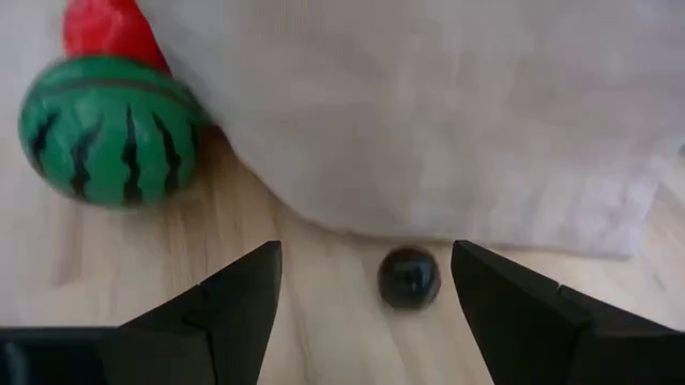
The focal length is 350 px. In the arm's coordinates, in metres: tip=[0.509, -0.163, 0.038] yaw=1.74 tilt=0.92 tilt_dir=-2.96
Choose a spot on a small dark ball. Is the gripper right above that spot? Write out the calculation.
Small dark ball: at (408, 272)
Going straight down, the gripper lands at: (368, 292)
Error right in the picture ≈ 0.015 m
Error up in the picture ≈ 0.004 m
Picture right, in the arm's axes = (cos(yaw), sin(yaw)) = (cos(1.74), sin(1.74)) = (-0.168, 0.986)
Picture up, in the arm's axes = (-sin(yaw), cos(yaw)) = (-0.986, -0.168)
Move = error right * picture right + error up * picture up = 0.015 * (-0.168, 0.986) + 0.004 * (-0.986, -0.168) = (-0.006, 0.014) m
Target = tip + move = (0.509, -0.163) + (-0.006, 0.014) = (0.503, -0.149) m
Distance to move = sqrt((-0.006)^2 + 0.014^2) = 0.015 m
Lined up (within 0.02 m)? 0.015 < 0.02, so yes
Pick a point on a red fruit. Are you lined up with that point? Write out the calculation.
Red fruit: at (108, 30)
Going straight down, the gripper lands at: (368, 292)
Error right in the picture ≈ -0.112 m
Error up in the picture ≈ 0.098 m
Picture right, in the arm's axes = (cos(yaw), sin(yaw)) = (cos(1.74), sin(1.74)) = (-0.168, 0.986)
Picture up, in the arm's axes = (-sin(yaw), cos(yaw)) = (-0.986, -0.168)
Move = error right * picture right + error up * picture up = -0.112 * (-0.168, 0.986) + 0.098 * (-0.986, -0.168) = (-0.078, -0.127) m
Target = tip + move = (0.509, -0.163) + (-0.078, -0.127) = (0.431, -0.290) m
Distance to move = sqrt((-0.078)^2 + (-0.127)^2) = 0.149 m
Lined up (within 0.02 m)? 0.149 >= 0.02, so no
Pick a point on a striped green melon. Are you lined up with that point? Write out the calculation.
Striped green melon: at (110, 121)
Going straight down, the gripper lands at: (368, 292)
Error right in the picture ≈ -0.090 m
Error up in the picture ≈ 0.043 m
Picture right, in the arm's axes = (cos(yaw), sin(yaw)) = (cos(1.74), sin(1.74)) = (-0.168, 0.986)
Picture up, in the arm's axes = (-sin(yaw), cos(yaw)) = (-0.986, -0.168)
Move = error right * picture right + error up * picture up = -0.090 * (-0.168, 0.986) + 0.043 * (-0.986, -0.168) = (-0.027, -0.096) m
Target = tip + move = (0.509, -0.163) + (-0.027, -0.096) = (0.482, -0.259) m
Distance to move = sqrt((-0.027)^2 + (-0.096)^2) = 0.100 m
Lined up (within 0.02 m)? 0.100 >= 0.02, so no
